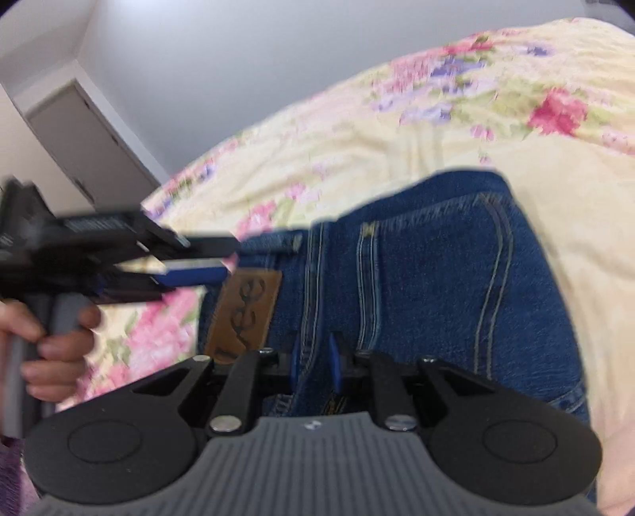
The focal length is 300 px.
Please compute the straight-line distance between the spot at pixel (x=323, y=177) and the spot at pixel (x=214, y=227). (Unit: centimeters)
20 cm
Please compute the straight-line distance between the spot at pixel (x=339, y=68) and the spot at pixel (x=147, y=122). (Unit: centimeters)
189 cm
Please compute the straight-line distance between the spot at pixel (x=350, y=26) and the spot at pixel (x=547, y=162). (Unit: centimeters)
174 cm
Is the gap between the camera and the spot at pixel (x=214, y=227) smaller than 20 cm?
no
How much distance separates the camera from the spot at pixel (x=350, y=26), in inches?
52 in
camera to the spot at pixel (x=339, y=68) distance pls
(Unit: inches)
62 in
